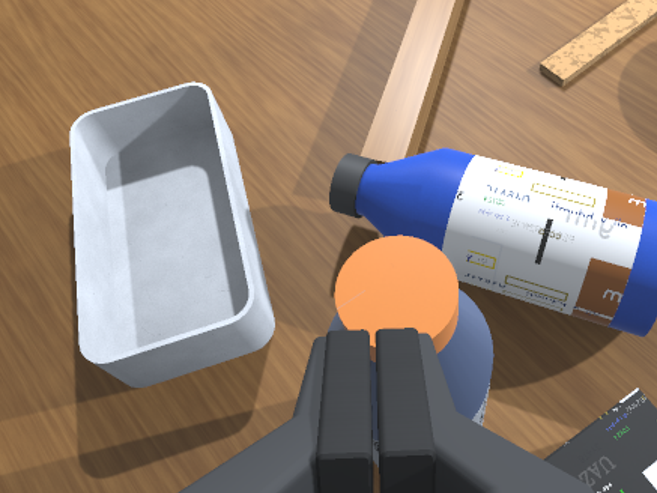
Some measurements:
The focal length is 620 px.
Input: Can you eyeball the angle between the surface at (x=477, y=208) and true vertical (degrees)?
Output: 70
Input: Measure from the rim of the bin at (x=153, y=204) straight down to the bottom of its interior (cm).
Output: 3.4
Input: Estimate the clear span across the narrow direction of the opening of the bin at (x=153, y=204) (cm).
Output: 7.3
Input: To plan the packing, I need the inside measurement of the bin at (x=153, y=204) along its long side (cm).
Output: 14.4
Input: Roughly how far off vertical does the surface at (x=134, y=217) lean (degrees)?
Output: 90
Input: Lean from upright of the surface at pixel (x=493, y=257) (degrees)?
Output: 33
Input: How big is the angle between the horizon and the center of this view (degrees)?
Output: 60
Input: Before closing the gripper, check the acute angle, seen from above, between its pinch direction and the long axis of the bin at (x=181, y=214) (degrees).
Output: 75
